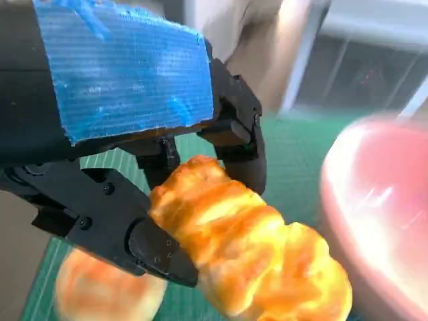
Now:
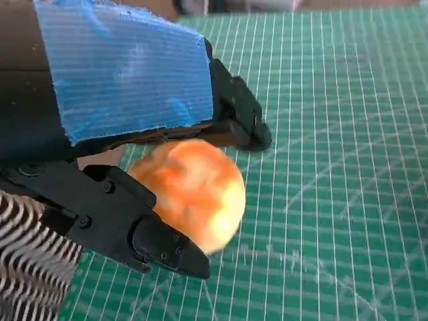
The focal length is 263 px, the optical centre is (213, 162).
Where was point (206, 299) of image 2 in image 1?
out of view
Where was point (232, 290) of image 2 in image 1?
out of view
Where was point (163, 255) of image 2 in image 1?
on the gripper
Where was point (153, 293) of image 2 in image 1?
out of view
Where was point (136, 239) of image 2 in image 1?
on the gripper
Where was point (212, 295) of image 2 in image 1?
out of view
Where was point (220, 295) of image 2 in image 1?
out of view
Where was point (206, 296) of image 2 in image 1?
out of view
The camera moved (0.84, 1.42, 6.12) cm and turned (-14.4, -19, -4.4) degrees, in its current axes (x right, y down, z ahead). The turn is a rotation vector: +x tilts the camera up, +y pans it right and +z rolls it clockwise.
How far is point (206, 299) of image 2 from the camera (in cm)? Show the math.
Same point in image 1: out of view, so can't triangulate
Depth by eye ≈ 15.6 cm
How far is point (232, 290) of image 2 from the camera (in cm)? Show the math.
Same point in image 1: out of view, so can't triangulate
Depth by eye ≈ 15.6 cm
